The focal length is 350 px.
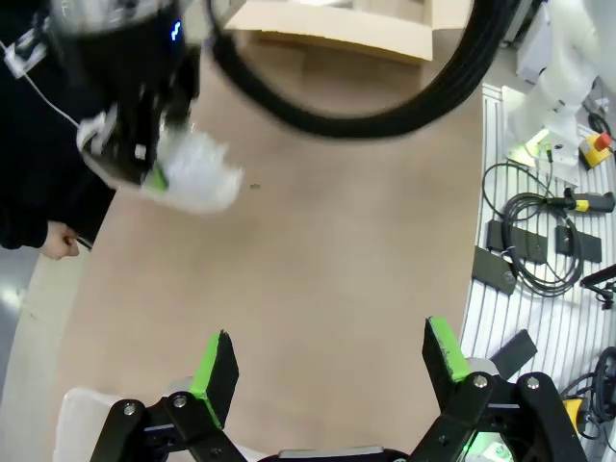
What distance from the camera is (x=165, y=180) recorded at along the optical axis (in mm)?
281

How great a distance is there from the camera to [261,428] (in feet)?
1.399

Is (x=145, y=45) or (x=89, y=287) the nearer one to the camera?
(x=145, y=45)

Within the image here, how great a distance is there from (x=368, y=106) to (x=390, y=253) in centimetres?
26.9

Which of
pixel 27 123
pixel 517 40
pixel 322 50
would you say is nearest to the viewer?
pixel 27 123

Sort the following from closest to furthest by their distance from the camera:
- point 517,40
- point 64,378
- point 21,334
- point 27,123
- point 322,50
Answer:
point 27,123
point 64,378
point 322,50
point 21,334
point 517,40

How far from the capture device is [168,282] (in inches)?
19.45

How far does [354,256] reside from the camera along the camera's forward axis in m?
0.502

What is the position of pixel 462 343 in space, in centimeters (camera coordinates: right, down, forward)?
(29.3, 20.4, 59.4)

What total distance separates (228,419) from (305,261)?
25.3 cm

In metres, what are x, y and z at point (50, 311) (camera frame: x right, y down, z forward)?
(-1.208, 0.358, 1.296)

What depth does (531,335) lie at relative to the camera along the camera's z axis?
1.933 feet

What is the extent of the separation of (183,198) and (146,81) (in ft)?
0.450

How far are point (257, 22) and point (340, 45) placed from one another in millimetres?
197

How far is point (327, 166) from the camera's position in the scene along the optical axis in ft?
1.797

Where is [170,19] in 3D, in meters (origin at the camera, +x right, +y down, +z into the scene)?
(-0.077, -0.122, 0.160)

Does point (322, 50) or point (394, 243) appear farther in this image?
point (322, 50)

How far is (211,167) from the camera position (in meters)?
0.295

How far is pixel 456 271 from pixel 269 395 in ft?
1.068

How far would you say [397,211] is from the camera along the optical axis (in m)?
0.522

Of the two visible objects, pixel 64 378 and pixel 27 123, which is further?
pixel 64 378

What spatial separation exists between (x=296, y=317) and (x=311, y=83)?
1.366ft

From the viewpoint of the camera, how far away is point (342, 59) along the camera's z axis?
2.049ft
